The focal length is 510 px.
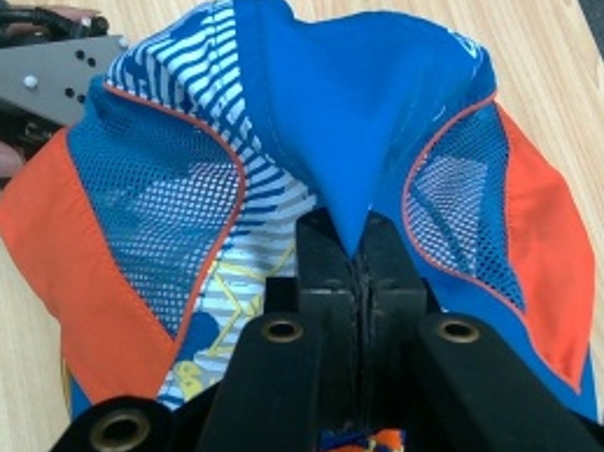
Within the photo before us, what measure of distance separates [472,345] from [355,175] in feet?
0.131

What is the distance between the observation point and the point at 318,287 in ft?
0.269

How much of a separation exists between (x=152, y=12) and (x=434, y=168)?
340mm

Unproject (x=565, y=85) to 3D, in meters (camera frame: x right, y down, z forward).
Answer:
(0.238, -0.128, 0.455)

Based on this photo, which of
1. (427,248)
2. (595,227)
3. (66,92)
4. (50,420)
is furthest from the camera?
(595,227)

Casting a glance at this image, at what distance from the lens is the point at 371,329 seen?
3.20 inches

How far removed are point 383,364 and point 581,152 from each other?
0.438 meters

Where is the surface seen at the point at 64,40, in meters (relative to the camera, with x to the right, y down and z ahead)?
(-0.125, -0.098, 0.262)

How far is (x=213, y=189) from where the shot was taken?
0.440ft

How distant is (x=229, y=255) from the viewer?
13.1cm

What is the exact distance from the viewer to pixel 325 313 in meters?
0.082

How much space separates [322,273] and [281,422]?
3.4 cm

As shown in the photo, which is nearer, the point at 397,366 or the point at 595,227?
the point at 397,366

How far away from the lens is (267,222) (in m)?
0.128

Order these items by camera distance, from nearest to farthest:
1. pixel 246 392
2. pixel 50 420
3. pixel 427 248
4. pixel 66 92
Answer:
pixel 246 392 < pixel 427 248 < pixel 66 92 < pixel 50 420

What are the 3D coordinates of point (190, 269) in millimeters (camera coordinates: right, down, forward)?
(-30, 11, 134)

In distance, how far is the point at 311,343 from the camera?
69 mm

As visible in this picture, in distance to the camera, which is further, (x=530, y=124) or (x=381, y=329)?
(x=530, y=124)

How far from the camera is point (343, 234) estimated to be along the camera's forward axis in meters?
0.093

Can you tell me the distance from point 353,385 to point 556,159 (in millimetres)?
418

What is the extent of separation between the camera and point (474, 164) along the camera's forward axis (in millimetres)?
144

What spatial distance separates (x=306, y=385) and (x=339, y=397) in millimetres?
25
